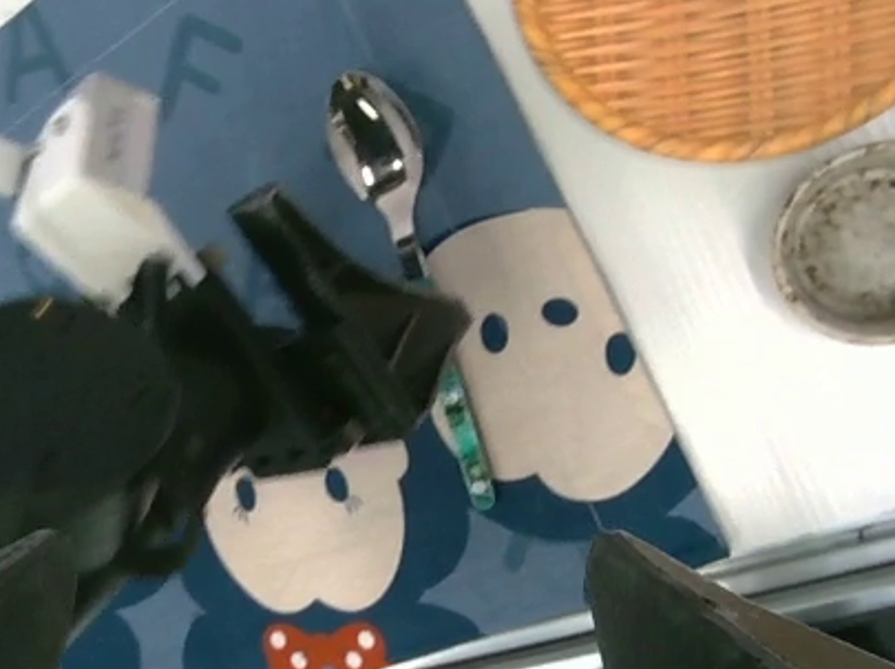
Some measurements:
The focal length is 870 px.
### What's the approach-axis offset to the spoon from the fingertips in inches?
11

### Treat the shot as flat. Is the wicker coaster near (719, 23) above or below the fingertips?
above

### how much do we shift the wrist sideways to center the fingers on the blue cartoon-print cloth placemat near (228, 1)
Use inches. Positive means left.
+2

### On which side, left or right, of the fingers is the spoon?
right

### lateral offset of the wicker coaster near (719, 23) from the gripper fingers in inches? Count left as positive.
-6

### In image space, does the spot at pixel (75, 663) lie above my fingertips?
no

